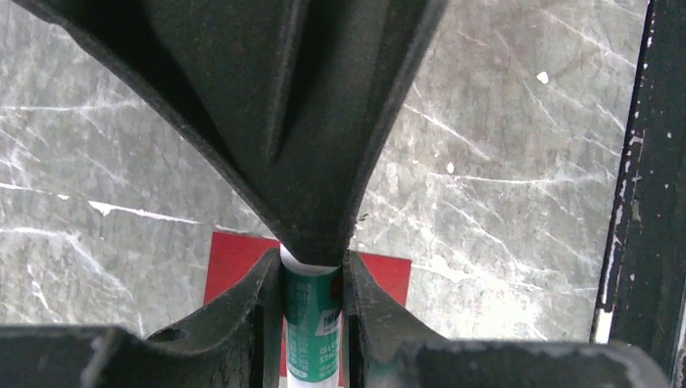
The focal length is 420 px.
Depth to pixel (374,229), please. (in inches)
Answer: Its depth is about 13.7 in.
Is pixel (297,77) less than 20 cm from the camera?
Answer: Yes.
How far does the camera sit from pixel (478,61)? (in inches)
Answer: 14.0 in.
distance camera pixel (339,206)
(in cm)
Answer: Maybe 10.5 cm.
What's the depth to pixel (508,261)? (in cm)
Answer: Roughly 34.4 cm from the viewpoint.
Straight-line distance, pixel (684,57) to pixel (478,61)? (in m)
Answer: Around 0.164 m.
